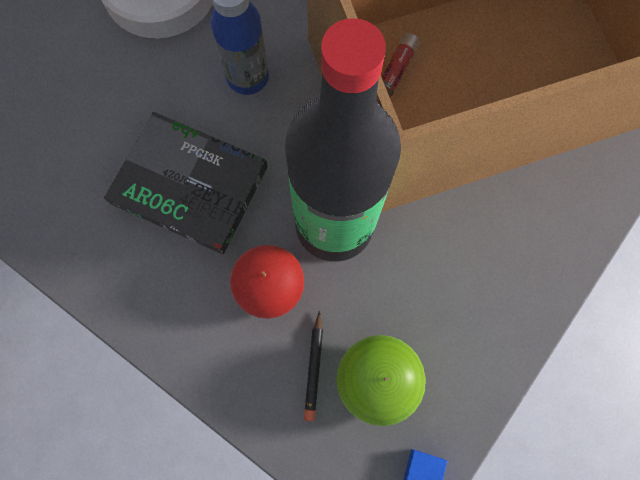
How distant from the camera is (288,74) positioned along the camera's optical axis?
0.608 m

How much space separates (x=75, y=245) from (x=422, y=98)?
1.207 feet

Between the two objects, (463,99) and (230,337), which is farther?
(463,99)

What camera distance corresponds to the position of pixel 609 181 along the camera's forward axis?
0.581 metres

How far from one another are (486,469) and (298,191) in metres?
0.873

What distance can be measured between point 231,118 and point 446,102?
0.217 metres

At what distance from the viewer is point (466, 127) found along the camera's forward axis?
0.424 m

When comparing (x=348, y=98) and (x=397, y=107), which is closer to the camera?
(x=348, y=98)

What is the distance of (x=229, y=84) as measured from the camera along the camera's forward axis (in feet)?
1.961

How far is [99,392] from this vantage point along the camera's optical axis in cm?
111.2

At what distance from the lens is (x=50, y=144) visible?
587mm

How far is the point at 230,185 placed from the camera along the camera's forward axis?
55.6cm

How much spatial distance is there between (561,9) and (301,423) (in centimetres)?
49.7

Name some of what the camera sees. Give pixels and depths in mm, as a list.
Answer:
- bottle (342, 146): 342 mm
- box (187, 182): 556 mm

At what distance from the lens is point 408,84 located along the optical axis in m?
0.602

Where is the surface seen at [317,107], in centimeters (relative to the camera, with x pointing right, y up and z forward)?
(-0.1, 7.6, 34.2)

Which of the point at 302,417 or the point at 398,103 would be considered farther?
the point at 398,103

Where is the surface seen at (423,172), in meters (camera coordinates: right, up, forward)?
(0.086, 0.056, 0.494)
